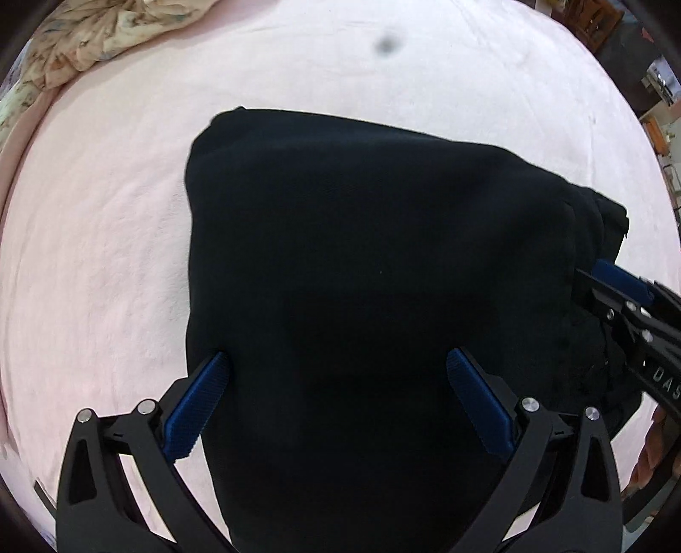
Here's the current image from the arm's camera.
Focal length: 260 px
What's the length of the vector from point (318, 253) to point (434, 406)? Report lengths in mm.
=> 85mm
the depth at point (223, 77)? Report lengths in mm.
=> 148mm
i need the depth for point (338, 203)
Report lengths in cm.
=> 11.1cm
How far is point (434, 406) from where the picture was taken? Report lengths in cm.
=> 10.1cm
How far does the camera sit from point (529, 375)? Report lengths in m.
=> 0.110m
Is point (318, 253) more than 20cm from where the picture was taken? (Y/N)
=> N
